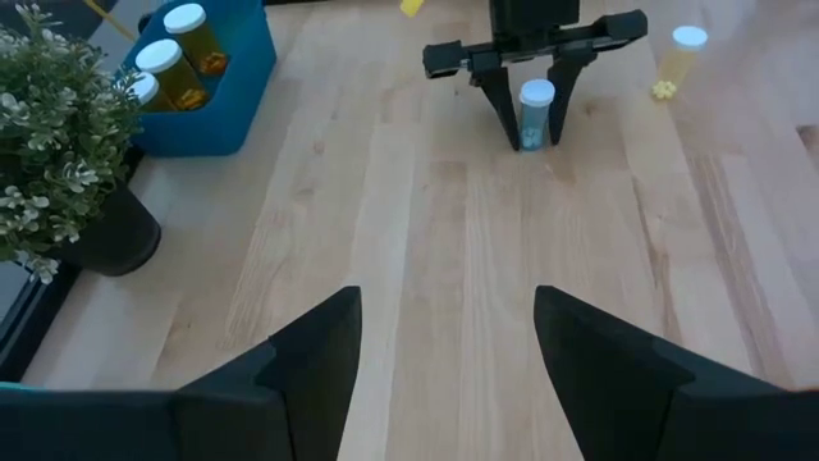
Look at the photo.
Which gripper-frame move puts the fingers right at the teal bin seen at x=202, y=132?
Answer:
The move is 211 mm to the left, 13 mm up and 304 mm forward.
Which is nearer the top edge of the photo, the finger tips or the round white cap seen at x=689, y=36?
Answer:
The round white cap seen at x=689, y=36 is closer to the top edge than the finger tips.
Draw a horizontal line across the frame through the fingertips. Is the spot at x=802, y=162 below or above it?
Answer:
In the frame, the spot at x=802, y=162 is above the fingertips.
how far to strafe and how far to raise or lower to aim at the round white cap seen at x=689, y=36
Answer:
I'd say 218 mm to the right and 94 mm up.
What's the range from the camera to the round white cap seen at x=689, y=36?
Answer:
Its depth is about 340 mm.
